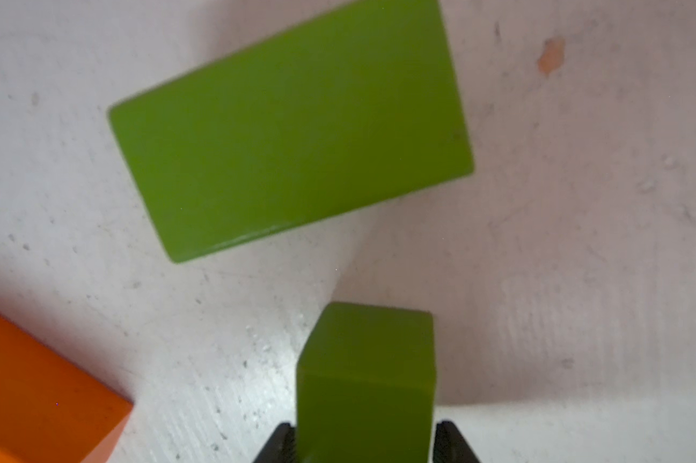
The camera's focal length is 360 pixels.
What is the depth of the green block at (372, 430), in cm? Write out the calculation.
True size ≈ 2.9 cm
Opposite edges: (295, 430), (431, 431)
Size in pixels = sqrt((431 - 295)^2 + (431 - 430)^2) = 136 px
Depth = focal length * true size / size in pixels = 360 * 2.9 / 136 = 7.7 cm
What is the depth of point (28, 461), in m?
0.10
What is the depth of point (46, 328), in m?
0.12
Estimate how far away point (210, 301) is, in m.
0.11
